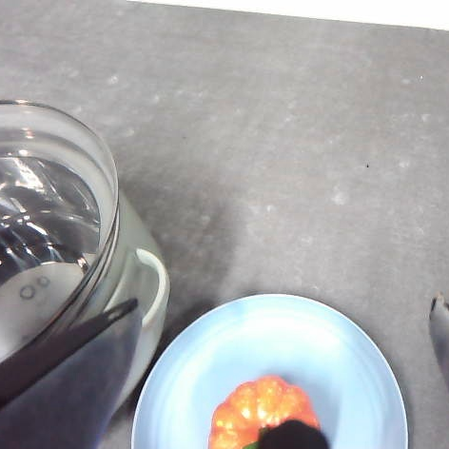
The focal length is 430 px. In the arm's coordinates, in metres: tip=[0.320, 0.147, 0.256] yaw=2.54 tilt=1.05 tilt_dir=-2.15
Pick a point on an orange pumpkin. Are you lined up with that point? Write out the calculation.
Orange pumpkin: pixel (263, 403)
Going straight down, the gripper lands at: (289, 444)
Offset right in the image ≈ -0.018 m
Offset up in the image ≈ 0.023 m
Image right, in the arm's axes = (cos(yaw), sin(yaw)) = (cos(2.54), sin(2.54)) = (-0.824, 0.566)
Image up, in the arm's axes = (-sin(yaw), cos(yaw)) = (-0.566, -0.824)
Move = offset right · image right + offset up · image up = -0.018 · (-0.824, 0.566) + 0.023 · (-0.566, -0.824) = (0.002, -0.029) m
Target = tip + move = (0.320, 0.147) + (0.002, -0.029) = (0.322, 0.118) m
Length of the move = √(0.002² + (-0.029)²) = 0.029 m
Lined up (within 0.02 m)? 0.029 ≥ 0.02, so no
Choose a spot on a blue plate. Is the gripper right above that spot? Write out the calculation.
Blue plate: pixel (294, 338)
Going straight down, the gripper lands at: (289, 444)
Offset right in the image ≈ 0.003 m
Offset up in the image ≈ 0.089 m
Image right, in the arm's axes = (cos(yaw), sin(yaw)) = (cos(2.54), sin(2.54)) = (-0.824, 0.566)
Image up, in the arm's axes = (-sin(yaw), cos(yaw)) = (-0.566, -0.824)
Move = offset right · image right + offset up · image up = 0.003 · (-0.824, 0.566) + 0.089 · (-0.566, -0.824) = (-0.053, -0.072) m
Target = tip + move = (0.320, 0.147) + (-0.053, -0.072) = (0.267, 0.075) m
Length of the move = √((-0.053)² + (-0.072)²) = 0.089 m
Lined up (within 0.02 m)? 0.089 ≥ 0.02, so no
